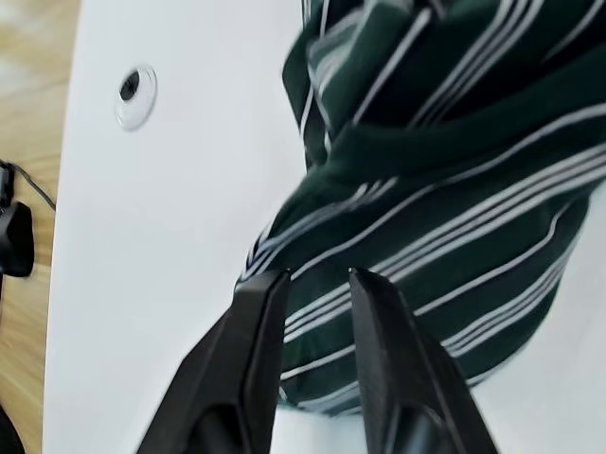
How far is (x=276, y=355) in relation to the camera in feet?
0.256

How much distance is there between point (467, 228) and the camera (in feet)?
0.387

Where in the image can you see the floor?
[27, 96]

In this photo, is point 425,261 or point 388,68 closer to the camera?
point 388,68

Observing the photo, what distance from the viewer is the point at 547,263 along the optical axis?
117 millimetres

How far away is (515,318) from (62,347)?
39.8cm

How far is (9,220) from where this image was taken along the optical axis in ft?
1.118

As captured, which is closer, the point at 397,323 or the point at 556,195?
the point at 397,323

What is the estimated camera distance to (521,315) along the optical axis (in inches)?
4.74

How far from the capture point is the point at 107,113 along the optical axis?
272mm

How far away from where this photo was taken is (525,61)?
94 mm

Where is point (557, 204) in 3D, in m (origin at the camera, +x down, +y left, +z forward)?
(-0.017, -0.098, 0.113)

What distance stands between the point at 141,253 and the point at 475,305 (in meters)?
0.247

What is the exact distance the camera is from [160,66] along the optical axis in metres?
0.239

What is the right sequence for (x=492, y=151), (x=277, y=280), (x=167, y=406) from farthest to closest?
(x=492, y=151) > (x=277, y=280) > (x=167, y=406)

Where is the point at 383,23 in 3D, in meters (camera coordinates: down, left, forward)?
(-0.064, -0.021, 0.081)

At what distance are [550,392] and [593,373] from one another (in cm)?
1.8

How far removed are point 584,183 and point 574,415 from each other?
0.095 metres
